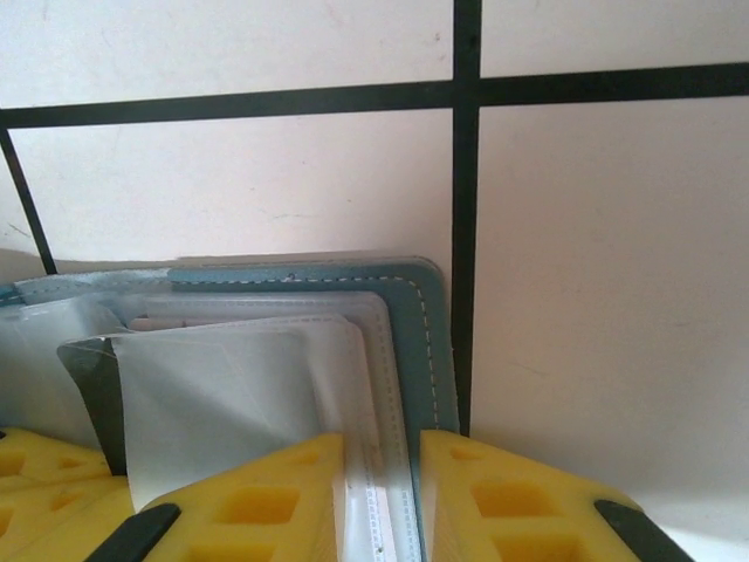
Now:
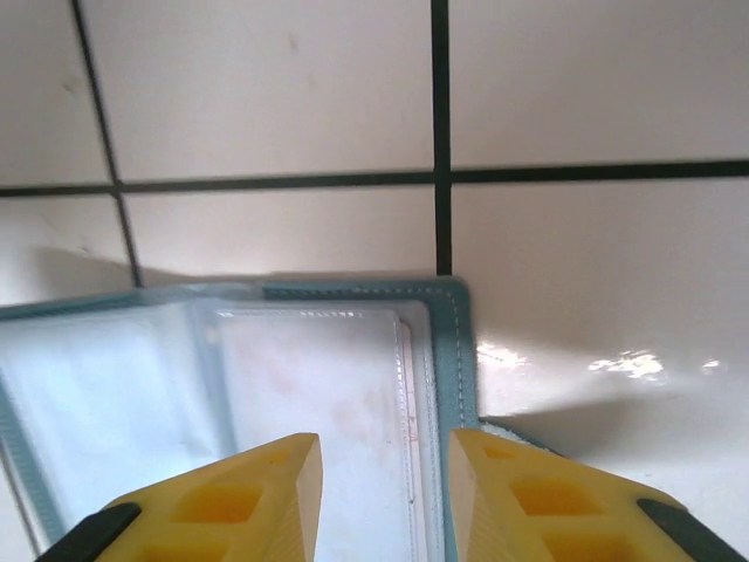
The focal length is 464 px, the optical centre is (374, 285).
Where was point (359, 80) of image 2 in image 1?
out of view
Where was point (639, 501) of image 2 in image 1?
on the gripper
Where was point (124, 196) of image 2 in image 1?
[11, 135]
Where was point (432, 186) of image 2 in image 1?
[449, 112]
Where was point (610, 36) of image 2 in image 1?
out of view
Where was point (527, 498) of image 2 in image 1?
on the gripper
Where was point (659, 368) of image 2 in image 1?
out of view
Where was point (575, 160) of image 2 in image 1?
[701, 59]
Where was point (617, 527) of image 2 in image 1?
on the gripper
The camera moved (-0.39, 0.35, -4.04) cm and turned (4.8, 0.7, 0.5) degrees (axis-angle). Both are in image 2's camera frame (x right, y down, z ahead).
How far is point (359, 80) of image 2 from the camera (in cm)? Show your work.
In image 1: out of view, so can't triangulate
Depth by eye ~ 10.9 cm
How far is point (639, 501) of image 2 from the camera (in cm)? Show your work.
In image 1: it moves with the camera, so can't triangulate
Depth by eye ~ 6.1 cm
